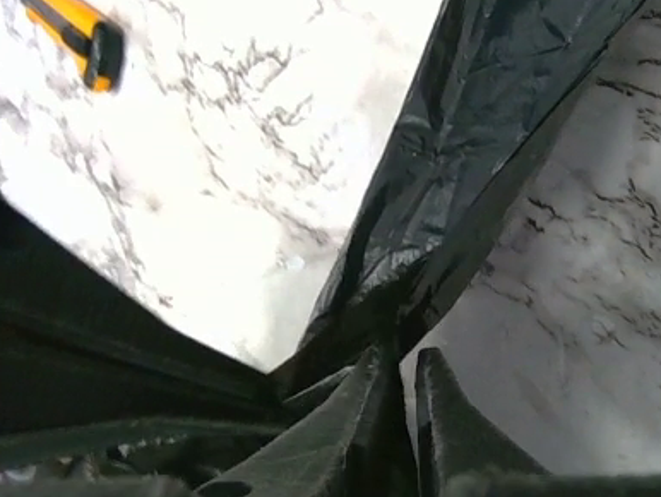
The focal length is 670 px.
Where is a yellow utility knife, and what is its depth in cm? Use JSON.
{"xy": [74, 21], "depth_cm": 39.6}
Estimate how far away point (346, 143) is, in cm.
26.8
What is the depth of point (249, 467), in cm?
8.4
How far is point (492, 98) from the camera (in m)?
0.174
